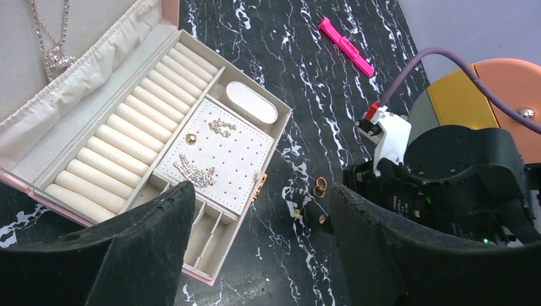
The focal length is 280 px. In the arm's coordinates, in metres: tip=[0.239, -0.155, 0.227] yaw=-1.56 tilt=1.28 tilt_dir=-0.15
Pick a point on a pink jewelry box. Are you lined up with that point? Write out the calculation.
Pink jewelry box: at (92, 136)
Where the gripper would land if lowered straight down: (176, 227)
Gap right in the image: about -0.099 m
Gap up in the image: about 0.070 m
Image right, in the arm's axes = (cos(yaw), sin(yaw)) = (cos(-1.56), sin(-1.56)) = (0.011, -1.000)
Image up, in the arm's axes = (-sin(yaw), cos(yaw)) = (1.000, 0.011)
Move = gap right * image right + gap up * image up = -0.099 * (0.011, -1.000) + 0.070 * (1.000, 0.011) = (0.069, 0.100) m
Target = tip + move = (0.239, -0.155) + (0.069, 0.100) = (0.308, -0.055) m
Length of the move = sqrt(0.069^2 + 0.100^2) = 0.121 m
Lined up (within 0.02 m)? 0.121 >= 0.02, so no
